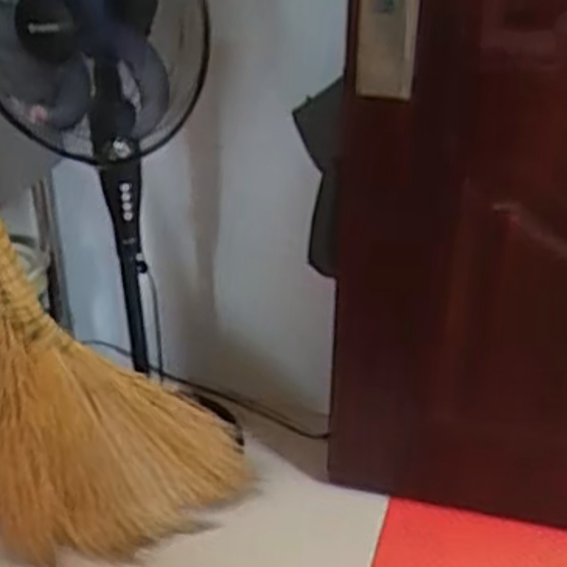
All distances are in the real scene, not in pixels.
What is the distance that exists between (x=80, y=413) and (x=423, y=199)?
662mm

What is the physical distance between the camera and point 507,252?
1.429 m

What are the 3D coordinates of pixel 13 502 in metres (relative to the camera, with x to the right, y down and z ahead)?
(-0.469, 0.379, 1.562)

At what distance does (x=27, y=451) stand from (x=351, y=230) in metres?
0.674

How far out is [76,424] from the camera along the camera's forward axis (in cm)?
151.9

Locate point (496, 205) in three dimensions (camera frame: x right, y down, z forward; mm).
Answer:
(310, -113, 1356)

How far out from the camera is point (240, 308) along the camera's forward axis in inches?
72.79

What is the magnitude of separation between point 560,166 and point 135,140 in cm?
59.7

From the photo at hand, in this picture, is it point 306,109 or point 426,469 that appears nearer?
point 306,109

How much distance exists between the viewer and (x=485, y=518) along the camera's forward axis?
1685 millimetres

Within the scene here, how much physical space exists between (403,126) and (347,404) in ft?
2.286

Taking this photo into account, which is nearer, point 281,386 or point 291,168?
point 291,168

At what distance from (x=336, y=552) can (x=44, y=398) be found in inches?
23.56

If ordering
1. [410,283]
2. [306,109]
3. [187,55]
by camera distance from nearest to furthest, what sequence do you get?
[187,55], [306,109], [410,283]

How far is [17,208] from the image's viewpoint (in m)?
1.751

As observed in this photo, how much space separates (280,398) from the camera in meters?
1.913

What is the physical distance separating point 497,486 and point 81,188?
0.937 metres

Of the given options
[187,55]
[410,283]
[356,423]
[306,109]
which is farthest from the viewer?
[356,423]

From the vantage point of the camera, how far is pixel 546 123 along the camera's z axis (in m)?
1.192

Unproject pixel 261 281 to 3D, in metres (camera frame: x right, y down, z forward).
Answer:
(-0.042, -0.002, 1.775)

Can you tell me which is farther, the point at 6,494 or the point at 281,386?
the point at 281,386

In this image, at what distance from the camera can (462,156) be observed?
1329 mm

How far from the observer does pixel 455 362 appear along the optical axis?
1647 mm
